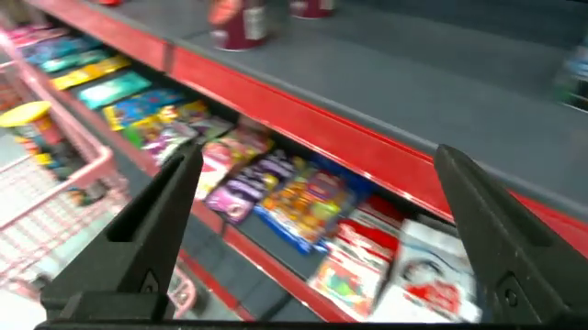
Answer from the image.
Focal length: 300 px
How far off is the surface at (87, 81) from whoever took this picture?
1181 mm
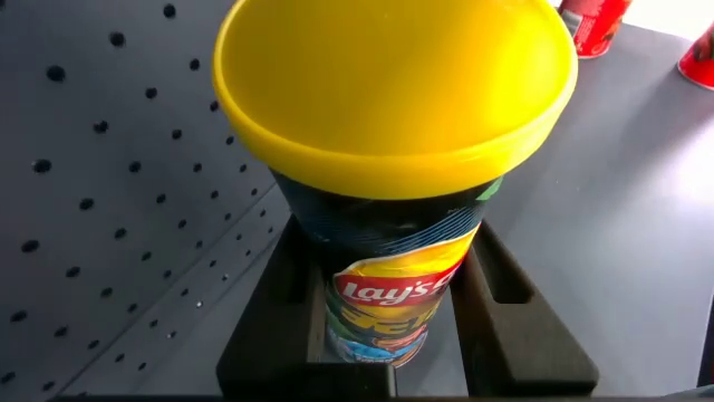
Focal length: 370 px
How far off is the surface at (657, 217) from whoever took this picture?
276 mm
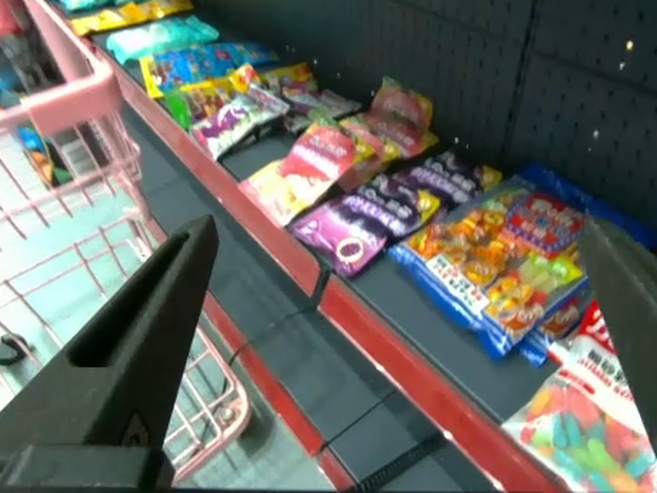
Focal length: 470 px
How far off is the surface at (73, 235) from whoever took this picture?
1400 mm
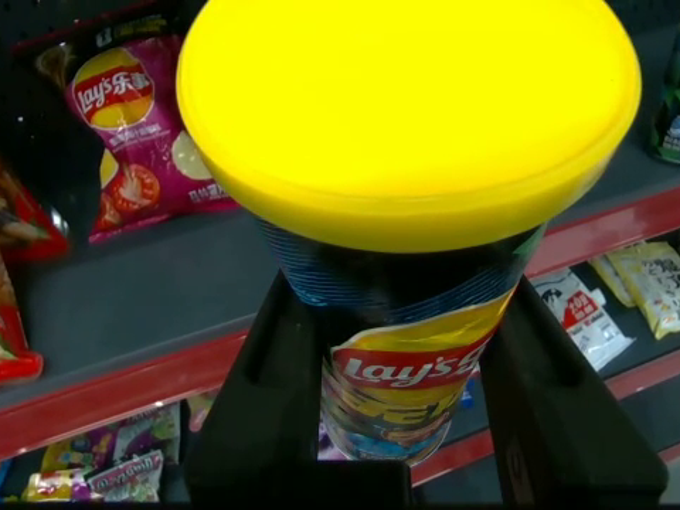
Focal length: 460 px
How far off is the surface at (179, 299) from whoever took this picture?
391 mm
